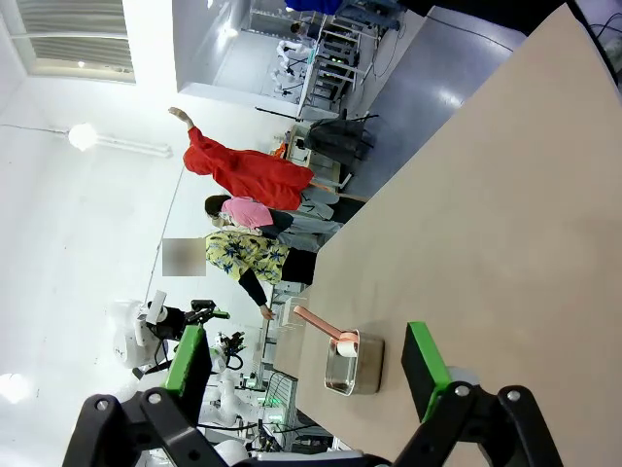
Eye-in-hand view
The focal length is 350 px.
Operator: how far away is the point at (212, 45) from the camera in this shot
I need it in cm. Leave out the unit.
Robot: 381.2
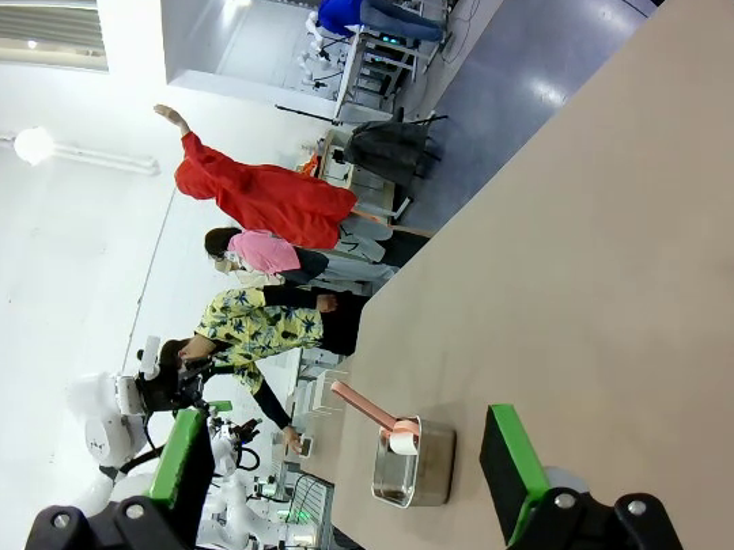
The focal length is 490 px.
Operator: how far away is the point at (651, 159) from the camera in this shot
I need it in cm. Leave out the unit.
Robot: 38.2
